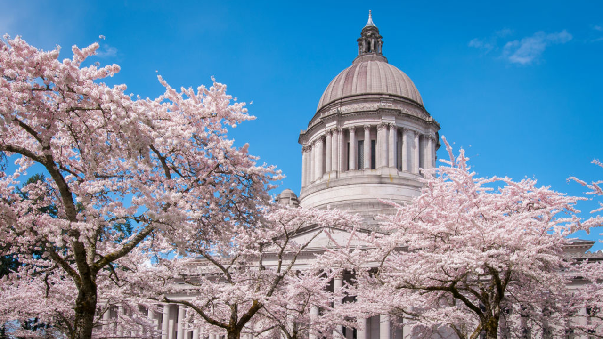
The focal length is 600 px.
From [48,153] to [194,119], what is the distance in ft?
14.5

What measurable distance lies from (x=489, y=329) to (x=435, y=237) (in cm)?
364

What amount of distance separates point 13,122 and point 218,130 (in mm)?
5882

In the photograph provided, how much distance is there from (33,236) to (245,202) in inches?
215

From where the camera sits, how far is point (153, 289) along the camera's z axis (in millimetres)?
24922

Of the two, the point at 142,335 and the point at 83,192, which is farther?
the point at 142,335

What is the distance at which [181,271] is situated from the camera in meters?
28.6

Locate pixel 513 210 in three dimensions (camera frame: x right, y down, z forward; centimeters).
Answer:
(757, 146, 2150)

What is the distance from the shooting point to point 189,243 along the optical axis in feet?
58.3

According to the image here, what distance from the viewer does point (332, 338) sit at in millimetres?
32812

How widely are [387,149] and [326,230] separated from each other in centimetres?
3342

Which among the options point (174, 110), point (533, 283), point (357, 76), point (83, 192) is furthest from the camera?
point (357, 76)

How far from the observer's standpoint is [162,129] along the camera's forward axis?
1442cm

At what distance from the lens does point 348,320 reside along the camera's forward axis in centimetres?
3672

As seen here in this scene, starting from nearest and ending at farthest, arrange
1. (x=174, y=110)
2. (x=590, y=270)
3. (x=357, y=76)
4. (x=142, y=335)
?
1. (x=174, y=110)
2. (x=590, y=270)
3. (x=142, y=335)
4. (x=357, y=76)

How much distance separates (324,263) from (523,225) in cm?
894

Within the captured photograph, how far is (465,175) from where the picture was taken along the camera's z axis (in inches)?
828

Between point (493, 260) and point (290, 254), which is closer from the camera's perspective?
point (493, 260)

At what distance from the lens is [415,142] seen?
58.6 m

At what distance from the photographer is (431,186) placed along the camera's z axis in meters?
23.1

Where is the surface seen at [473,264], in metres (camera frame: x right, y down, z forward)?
(4.85, 2.70, 17.00)

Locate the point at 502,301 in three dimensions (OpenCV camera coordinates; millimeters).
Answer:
(7878, 5163, 23594)

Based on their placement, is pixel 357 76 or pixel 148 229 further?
pixel 357 76
